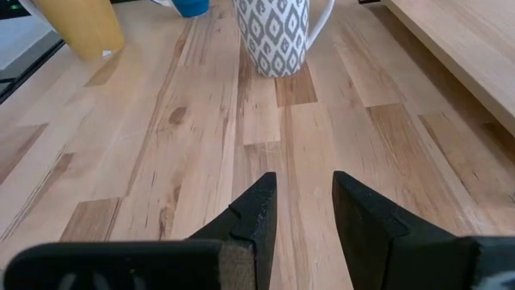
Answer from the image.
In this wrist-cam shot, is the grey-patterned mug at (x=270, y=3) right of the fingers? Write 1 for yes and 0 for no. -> 0
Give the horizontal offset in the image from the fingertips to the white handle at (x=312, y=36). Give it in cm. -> Just about 2.9 cm to the right.
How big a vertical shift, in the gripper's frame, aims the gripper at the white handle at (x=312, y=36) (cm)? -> Shift 5.0 cm up to line up.
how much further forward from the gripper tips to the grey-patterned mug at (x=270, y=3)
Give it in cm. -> About 20.2 cm, forward only.
